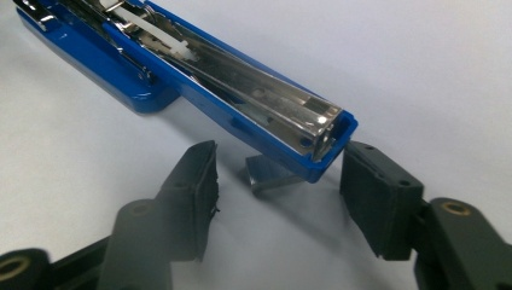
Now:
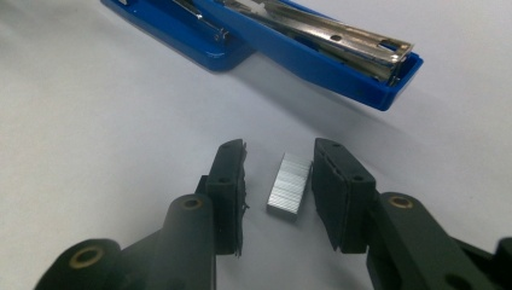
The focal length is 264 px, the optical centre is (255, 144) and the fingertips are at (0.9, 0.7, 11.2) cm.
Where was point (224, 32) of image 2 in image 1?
[147, 70]
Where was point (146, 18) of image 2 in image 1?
[69, 49]
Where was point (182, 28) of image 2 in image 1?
[106, 61]
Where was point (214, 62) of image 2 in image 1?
[141, 104]
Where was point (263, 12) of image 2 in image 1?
[186, 52]
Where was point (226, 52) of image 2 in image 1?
[152, 92]
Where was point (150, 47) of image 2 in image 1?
[72, 82]
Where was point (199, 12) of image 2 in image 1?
[121, 47]
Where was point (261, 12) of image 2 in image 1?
[183, 52]
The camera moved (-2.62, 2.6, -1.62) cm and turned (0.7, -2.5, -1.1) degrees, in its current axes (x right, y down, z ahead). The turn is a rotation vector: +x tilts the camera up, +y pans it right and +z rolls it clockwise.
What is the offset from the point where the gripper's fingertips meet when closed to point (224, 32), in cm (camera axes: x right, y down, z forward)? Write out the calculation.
Match in image 1: (147, 70)
Lens distortion: small
With the camera's turn undone = (147, 70) rotated by (-0.7, 2.5, 1.1) degrees = (162, 73)
Parallax in x = 162 - 224 = -62 px
Pixels from centre = 162 - 255 = -93 px
Depth = (focal length * move right - pixels from centre * move ahead) / parallax = (264 * (-2.62) - (-93) * (-1.62)) / (-62) = (-691.68 - 150.66) / (-62) = -842.34 / (-62) = 13.6 cm
Right of the camera = (x - centre x) * depth / focal length = (224 - 255) * 13.6 / 264 = -1.6 cm
Down from the camera = (y - centre y) * depth / focal length = (32 - 144) * 13.6 / 264 = -5.8 cm
Offset = (right, down, depth) - fingertips = (-1.6, -5.8, 13.6) - (0.9, 0.7, 11.2) = (-2.5, -6.5, 2.4) cm
Is that point where the fingertips would close? no
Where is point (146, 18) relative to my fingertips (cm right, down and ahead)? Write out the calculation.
Match in image 1: (69, 49)
Lens distortion: small
With the camera's turn undone = (69, 49) rotated by (-0.7, 2.5, 1.1) degrees = (88, 52)
Parallax in x = 88 - 146 = -58 px
Pixels from centre = 88 - 255 = -167 px
Depth = (focal length * move right - pixels from centre * move ahead) / parallax = (264 * (-2.62) - (-167) * (-1.62)) / (-58) = (-691.68 - 270.54) / (-58) = -962.22 / (-58) = 16.6 cm
Right of the camera = (x - centre x) * depth / focal length = (146 - 255) * 16.6 / 264 = -6.9 cm
Down from the camera = (y - centre y) * depth / focal length = (18 - 144) * 16.6 / 264 = -7.9 cm
Offset = (right, down, depth) - fingertips = (-6.9, -7.9, 16.6) - (0.9, 0.7, 11.2) = (-7.8, -8.6, 5.4) cm
Is that point where the fingertips would close? no
